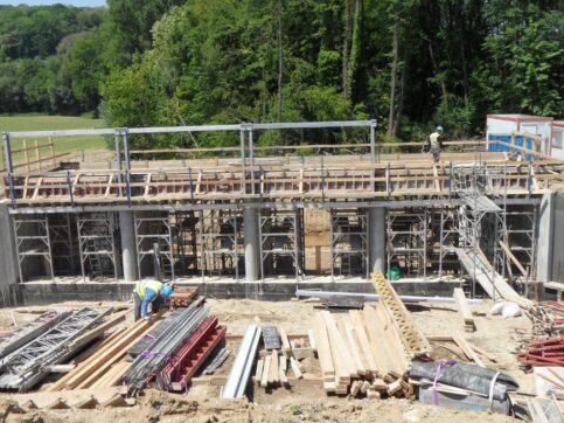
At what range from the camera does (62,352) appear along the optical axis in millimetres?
11967

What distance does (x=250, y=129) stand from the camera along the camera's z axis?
1812 cm

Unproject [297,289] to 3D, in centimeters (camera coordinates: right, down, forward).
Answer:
(50, 257, 1896)

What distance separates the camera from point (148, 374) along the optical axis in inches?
411

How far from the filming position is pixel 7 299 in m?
19.6

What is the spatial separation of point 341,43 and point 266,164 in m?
21.5

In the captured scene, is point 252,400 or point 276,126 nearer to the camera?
point 252,400

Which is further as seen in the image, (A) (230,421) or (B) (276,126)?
(B) (276,126)

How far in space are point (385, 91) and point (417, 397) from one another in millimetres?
32311

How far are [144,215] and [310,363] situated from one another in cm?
991

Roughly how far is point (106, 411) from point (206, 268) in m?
12.7

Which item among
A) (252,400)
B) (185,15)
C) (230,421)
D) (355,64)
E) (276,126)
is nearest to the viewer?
(230,421)

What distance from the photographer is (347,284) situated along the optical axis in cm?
1897

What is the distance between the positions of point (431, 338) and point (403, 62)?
27095mm

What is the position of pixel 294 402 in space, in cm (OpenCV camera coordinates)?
(21, 319, 961)

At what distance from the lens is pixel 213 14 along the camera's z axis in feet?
134

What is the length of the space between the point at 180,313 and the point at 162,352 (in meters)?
2.28

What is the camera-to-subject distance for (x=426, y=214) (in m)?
18.5

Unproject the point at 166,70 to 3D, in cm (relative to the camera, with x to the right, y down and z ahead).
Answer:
(-892, -1085, 4327)

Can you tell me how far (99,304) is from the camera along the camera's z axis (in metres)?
18.9

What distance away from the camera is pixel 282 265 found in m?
21.0

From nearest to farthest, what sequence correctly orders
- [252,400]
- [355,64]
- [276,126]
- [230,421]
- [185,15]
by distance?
1. [230,421]
2. [252,400]
3. [276,126]
4. [355,64]
5. [185,15]

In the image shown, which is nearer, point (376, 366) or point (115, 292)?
point (376, 366)
